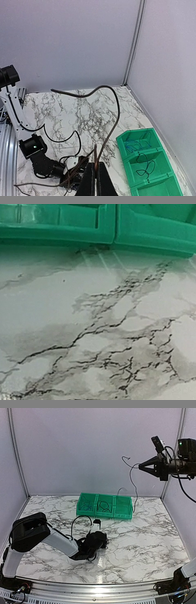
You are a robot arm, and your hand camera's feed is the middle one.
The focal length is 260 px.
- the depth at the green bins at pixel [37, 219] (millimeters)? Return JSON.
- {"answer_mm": 183}
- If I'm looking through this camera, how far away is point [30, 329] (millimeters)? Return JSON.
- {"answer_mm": 161}
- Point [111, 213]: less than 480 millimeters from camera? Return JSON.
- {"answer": true}
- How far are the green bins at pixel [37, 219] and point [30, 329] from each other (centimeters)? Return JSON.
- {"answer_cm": 8.1}
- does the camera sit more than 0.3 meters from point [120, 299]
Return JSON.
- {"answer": false}
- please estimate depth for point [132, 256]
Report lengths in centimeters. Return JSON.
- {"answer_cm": 25.1}
